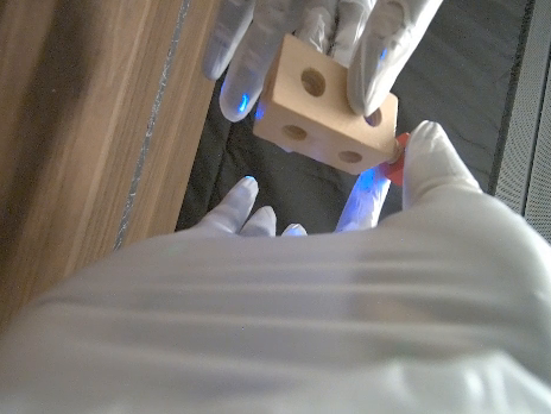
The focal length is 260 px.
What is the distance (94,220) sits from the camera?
0.259 meters

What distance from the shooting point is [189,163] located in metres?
0.549

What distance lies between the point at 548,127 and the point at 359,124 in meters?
1.830

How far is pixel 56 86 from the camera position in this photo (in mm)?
178

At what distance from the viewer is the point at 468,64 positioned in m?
0.721

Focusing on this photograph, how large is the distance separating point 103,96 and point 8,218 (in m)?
0.104

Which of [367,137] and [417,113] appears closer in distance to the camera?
[367,137]

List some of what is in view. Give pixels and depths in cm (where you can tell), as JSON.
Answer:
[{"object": "wooden block", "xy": [324, 105], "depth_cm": 10.9}, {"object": "red screw", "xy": [393, 169]}]

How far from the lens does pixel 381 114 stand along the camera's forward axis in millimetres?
114

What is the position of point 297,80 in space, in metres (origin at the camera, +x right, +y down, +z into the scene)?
(0.010, -0.047, 0.108)

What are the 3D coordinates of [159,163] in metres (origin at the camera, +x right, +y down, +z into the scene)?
(-0.155, -0.054, 0.385)

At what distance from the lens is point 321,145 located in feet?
0.396

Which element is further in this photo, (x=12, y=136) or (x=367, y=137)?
(x=12, y=136)

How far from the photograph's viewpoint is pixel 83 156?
22.2 centimetres

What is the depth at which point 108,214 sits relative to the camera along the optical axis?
283 mm

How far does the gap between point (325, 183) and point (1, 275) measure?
1.786 feet

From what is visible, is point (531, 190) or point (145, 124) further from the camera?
point (531, 190)

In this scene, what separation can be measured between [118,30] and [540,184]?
1.740 m
